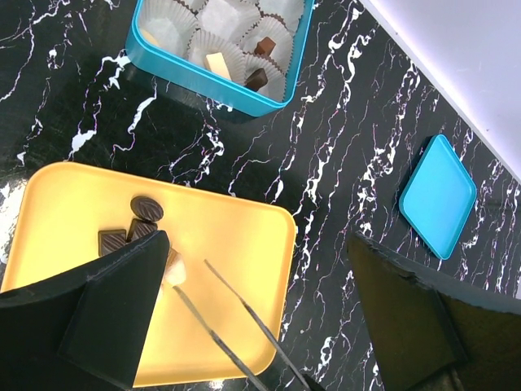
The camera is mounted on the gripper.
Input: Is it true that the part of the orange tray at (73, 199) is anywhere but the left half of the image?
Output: no
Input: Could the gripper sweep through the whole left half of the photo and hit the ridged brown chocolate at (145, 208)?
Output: yes
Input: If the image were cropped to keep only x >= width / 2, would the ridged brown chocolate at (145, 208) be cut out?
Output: yes
